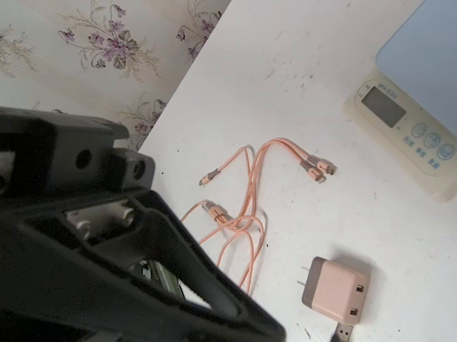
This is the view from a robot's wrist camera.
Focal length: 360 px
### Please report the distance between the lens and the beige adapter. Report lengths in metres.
0.300

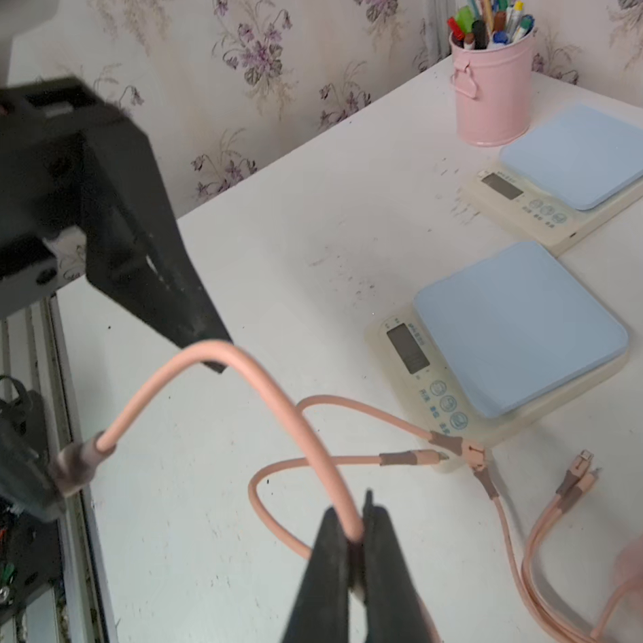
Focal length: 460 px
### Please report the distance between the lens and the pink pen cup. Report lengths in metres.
0.509

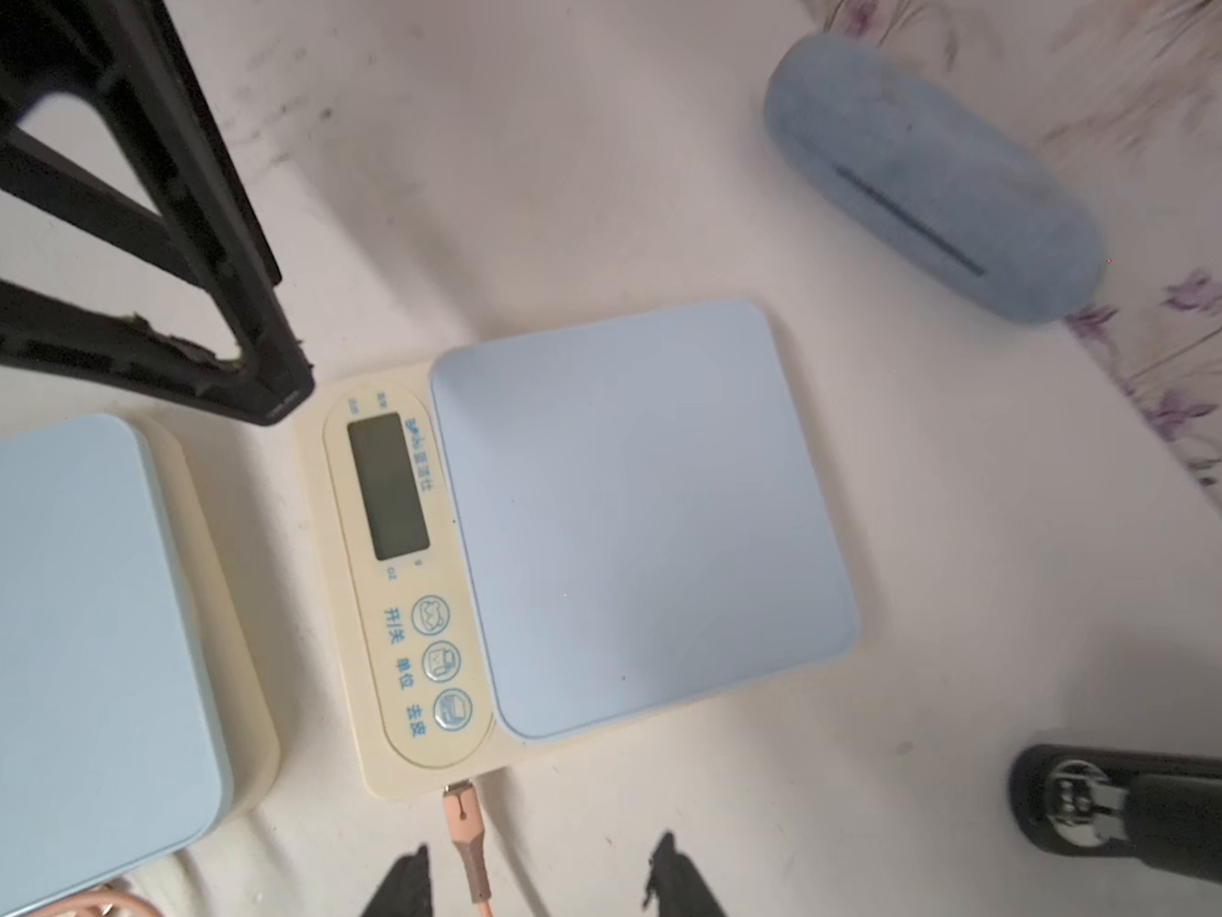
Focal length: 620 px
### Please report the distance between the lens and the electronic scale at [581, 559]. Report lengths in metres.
0.205

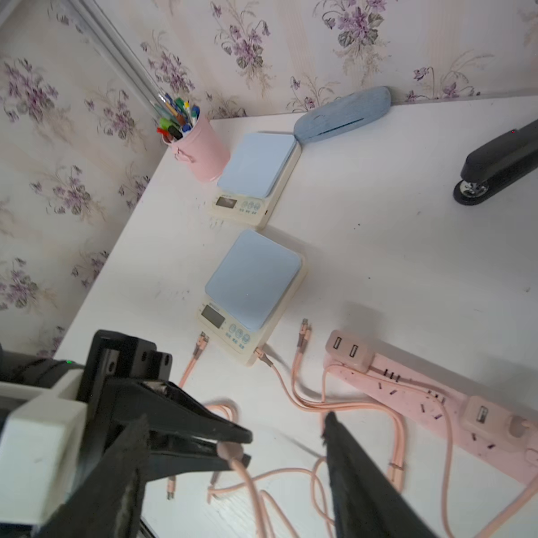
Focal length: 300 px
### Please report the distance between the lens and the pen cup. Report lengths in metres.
0.597

